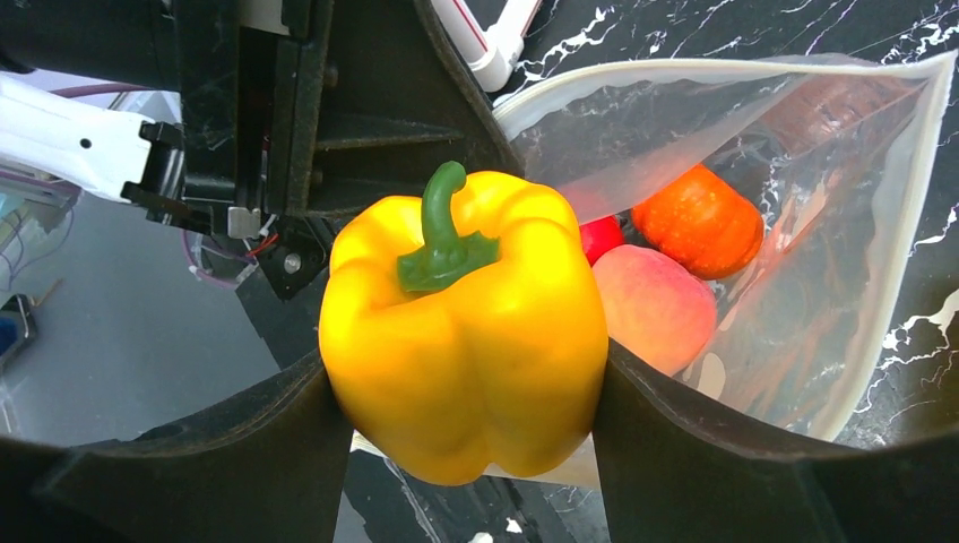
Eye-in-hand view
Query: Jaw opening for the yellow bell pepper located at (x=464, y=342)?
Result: Maybe 6.1 centimeters.
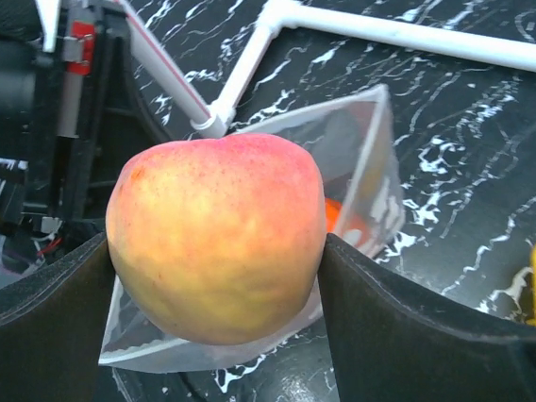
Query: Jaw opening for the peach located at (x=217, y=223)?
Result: Maybe 6.7 centimeters.
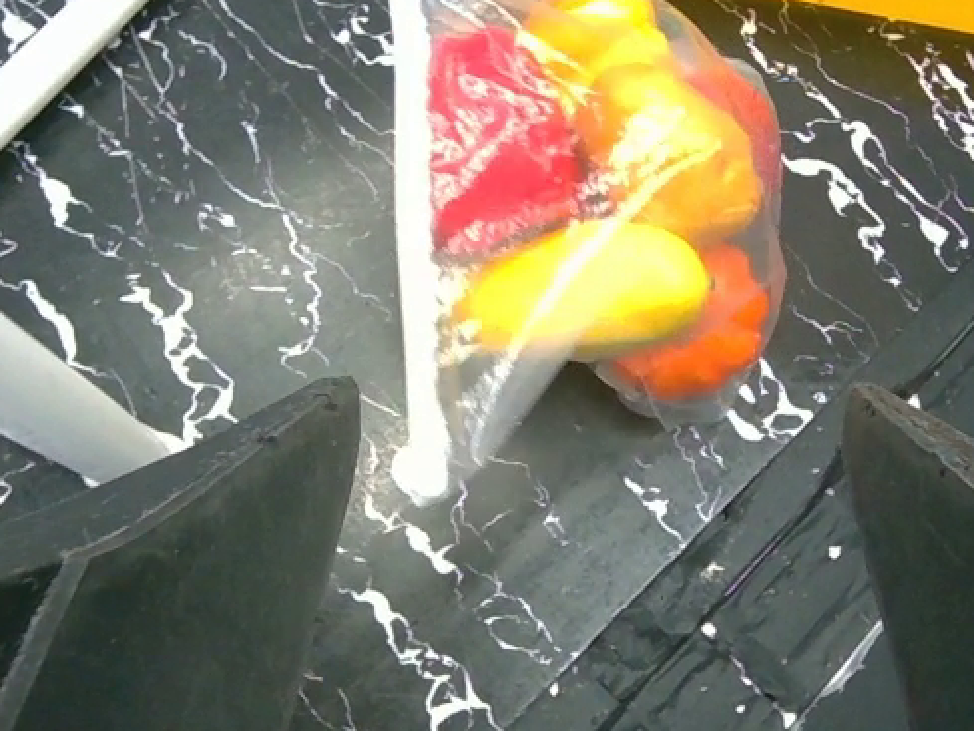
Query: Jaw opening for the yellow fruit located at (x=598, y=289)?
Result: Maybe 5.6 centimeters.
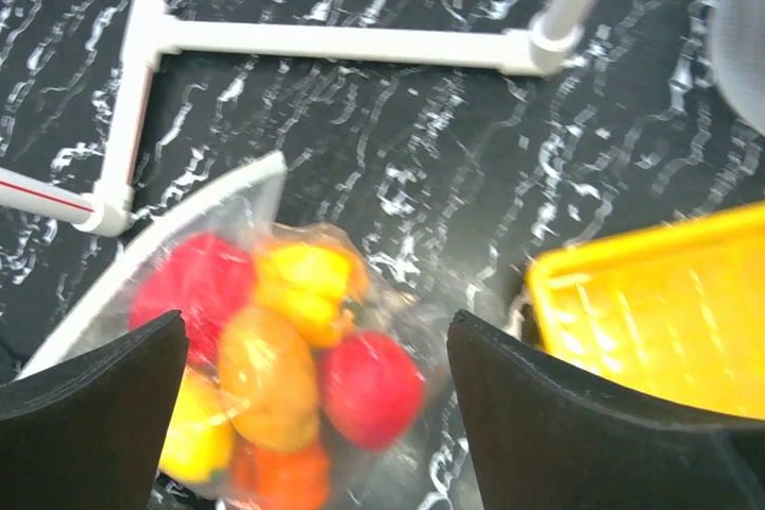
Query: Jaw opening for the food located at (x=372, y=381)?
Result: Maybe 7.2 centimeters.
